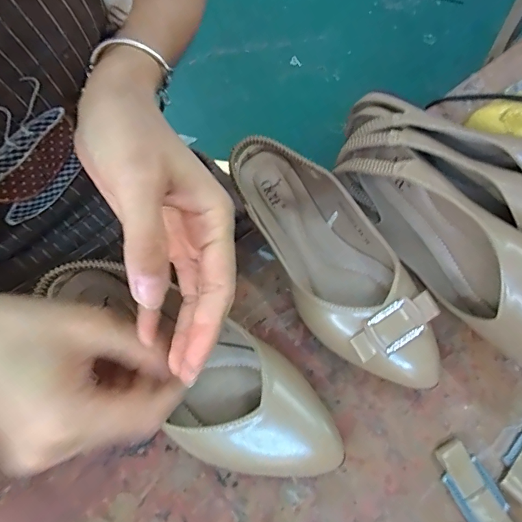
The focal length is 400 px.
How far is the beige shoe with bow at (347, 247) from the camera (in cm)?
31.4
